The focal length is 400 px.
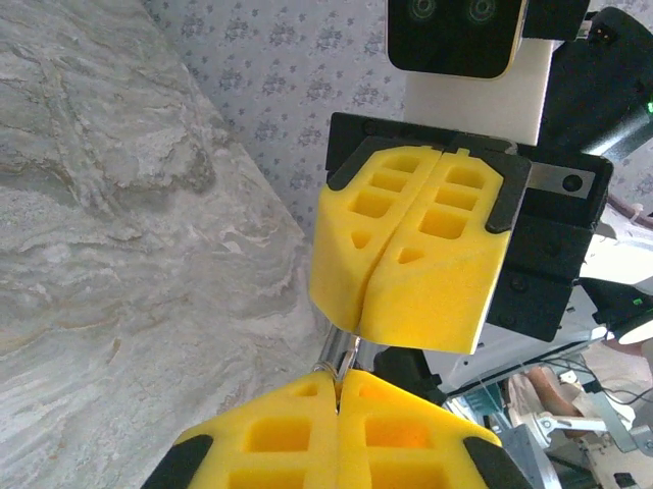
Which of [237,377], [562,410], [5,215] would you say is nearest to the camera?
[5,215]

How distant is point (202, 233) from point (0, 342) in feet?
0.85

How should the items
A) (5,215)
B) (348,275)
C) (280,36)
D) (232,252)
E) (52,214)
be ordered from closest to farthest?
(348,275) < (5,215) < (52,214) < (232,252) < (280,36)

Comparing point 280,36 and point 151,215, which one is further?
point 280,36

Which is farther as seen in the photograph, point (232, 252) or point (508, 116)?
point (232, 252)

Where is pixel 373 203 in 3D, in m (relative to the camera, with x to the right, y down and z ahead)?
(0.011, -0.011, 0.107)

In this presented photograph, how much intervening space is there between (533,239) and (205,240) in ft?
1.38

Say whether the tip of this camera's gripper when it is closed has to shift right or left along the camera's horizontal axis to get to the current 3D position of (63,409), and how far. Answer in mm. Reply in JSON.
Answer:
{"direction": "left", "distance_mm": 185}

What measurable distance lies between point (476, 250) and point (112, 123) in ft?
1.61

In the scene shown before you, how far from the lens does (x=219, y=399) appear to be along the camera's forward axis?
38.8cm

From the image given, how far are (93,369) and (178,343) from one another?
87 millimetres

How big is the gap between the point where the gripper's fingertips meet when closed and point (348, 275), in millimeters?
29

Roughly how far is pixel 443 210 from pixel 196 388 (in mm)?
343

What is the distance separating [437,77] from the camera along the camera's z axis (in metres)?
0.14

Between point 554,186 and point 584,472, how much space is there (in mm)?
4227

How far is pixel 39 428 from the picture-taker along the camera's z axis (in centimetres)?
25.3

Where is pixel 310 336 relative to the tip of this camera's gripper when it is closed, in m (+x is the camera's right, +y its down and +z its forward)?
(-0.032, 0.100, 0.496)

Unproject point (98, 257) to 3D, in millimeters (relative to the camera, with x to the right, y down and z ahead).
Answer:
(-208, 11, 355)

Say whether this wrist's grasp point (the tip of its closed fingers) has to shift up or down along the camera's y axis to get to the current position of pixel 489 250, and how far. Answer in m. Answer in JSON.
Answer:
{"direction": "up", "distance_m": 0.034}

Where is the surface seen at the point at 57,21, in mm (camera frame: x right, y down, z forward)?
(-326, -266, 471)

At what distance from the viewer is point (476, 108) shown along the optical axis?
0.14 m

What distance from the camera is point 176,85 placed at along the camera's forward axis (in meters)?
0.64

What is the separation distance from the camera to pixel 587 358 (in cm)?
77.8

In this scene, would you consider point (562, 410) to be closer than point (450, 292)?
No

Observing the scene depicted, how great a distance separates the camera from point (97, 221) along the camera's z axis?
37.3cm

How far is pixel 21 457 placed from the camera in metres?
0.24

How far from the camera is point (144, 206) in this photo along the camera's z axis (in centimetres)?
43.6
